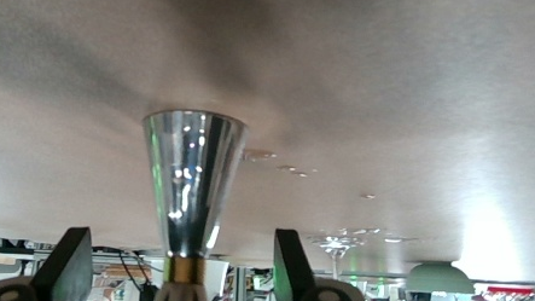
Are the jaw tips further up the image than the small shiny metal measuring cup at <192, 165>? no
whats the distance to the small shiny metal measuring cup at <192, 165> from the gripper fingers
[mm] 37
